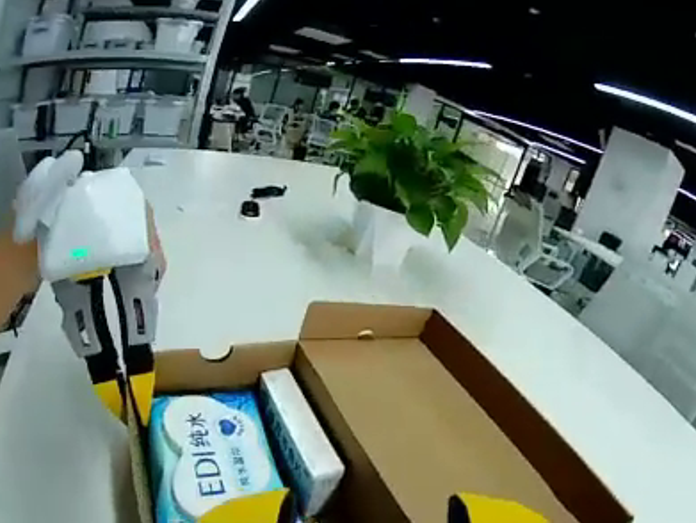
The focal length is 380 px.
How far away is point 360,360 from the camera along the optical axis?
333 millimetres

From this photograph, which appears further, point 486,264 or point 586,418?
point 486,264

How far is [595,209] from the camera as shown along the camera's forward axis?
4575mm

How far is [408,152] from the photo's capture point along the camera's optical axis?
70.2 cm

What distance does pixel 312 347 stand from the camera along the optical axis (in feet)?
1.074

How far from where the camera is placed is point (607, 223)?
14.563 ft

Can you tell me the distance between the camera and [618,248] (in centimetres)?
431.0

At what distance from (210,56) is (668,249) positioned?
18.835 feet

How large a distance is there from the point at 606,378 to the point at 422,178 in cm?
56.4

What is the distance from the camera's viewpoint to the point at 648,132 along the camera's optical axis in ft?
12.053

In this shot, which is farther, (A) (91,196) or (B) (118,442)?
(B) (118,442)

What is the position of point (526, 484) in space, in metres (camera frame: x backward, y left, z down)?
(-0.240, -0.146, 0.176)

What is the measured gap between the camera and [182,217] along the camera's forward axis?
2.584 ft

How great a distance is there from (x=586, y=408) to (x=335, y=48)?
19.156ft

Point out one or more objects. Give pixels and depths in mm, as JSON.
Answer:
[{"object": "potted green plant", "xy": [412, 178], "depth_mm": 705}, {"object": "white heart-shaped label", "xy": [205, 461], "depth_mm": 217}, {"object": "narrow white carton", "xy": [303, 438], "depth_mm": 258}, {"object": "open brown cardboard shoe box", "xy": [515, 472], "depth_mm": 250}, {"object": "white worktop", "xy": [294, 258], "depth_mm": 727}]

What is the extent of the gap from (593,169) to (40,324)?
6004mm

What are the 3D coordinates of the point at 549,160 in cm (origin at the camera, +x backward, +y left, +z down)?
(-506.1, -303.5, -166.9)

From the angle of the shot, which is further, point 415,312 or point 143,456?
point 415,312
